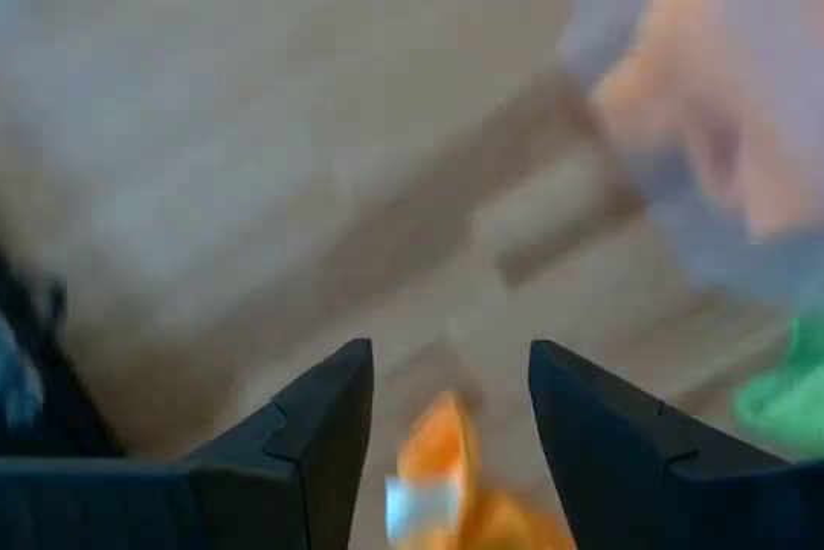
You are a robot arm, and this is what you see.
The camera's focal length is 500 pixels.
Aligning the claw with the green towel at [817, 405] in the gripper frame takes 17.0 centimetres to the right and 7.2 centimetres down.
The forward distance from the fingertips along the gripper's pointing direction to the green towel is 9.0 centimetres.
